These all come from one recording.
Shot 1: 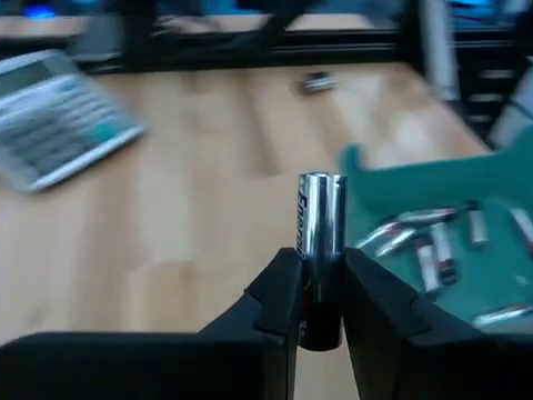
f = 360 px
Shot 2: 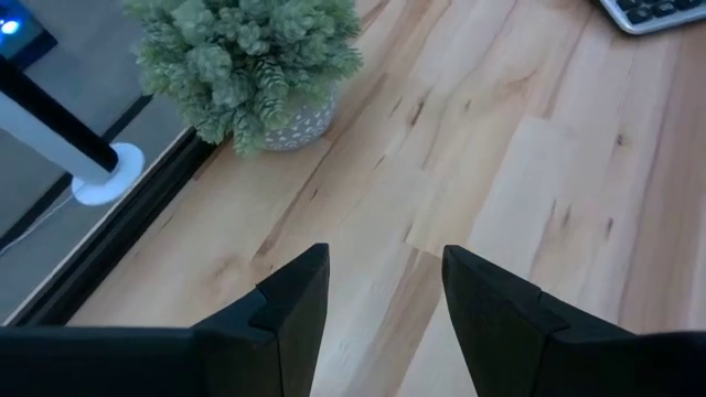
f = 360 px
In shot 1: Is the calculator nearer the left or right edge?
Left.
